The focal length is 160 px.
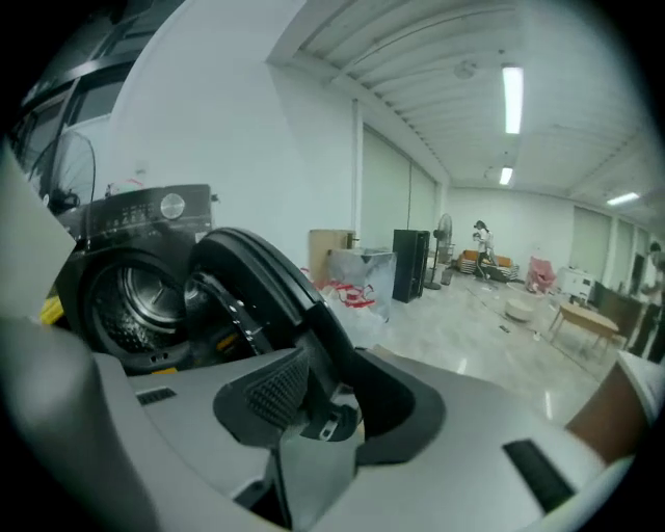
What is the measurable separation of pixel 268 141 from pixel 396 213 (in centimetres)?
249.7

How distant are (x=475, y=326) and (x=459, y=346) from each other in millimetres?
584

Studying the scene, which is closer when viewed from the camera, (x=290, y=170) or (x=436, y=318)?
(x=290, y=170)

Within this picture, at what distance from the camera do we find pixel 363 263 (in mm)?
1295

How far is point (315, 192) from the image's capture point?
57.90 inches

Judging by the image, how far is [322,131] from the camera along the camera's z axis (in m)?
1.338

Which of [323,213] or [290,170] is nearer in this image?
[290,170]

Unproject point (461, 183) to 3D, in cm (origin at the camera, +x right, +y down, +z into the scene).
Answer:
(428.9, -282.0, 401.6)

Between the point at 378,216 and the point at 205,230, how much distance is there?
248.5 cm

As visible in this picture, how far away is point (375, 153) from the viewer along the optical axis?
214.0 cm

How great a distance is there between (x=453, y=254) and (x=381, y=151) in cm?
438.1

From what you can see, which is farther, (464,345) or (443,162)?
(443,162)

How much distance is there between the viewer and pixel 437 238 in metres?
2.812

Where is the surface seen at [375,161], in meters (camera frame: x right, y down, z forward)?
(0.661, -1.680, 2.168)

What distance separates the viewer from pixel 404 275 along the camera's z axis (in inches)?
87.13

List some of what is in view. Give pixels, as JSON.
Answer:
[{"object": "ribbed ceiling", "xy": [416, 58]}]

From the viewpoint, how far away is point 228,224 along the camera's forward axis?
41.37 inches

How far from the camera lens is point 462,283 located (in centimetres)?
328.6
